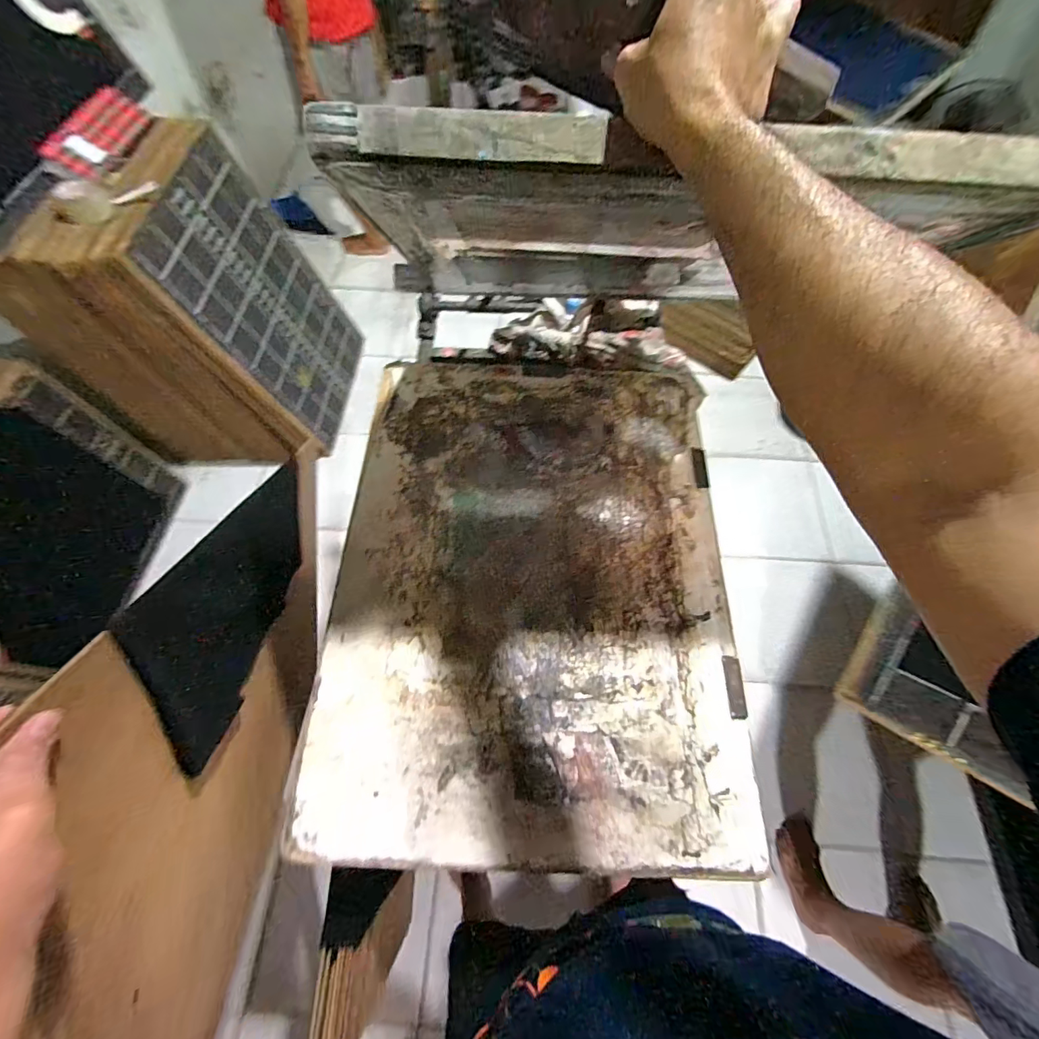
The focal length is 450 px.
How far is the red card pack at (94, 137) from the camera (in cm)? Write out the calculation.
Endpoints: (57, 169), (131, 97)
Physical size ≈ 24.7 cm
Size in pixels = √((131 - 57)² + (169 - 97)²) = 103 px
Depth = focal length · physical size / size in pixels = 450 · 24.7 / 103 = 107.9 cm
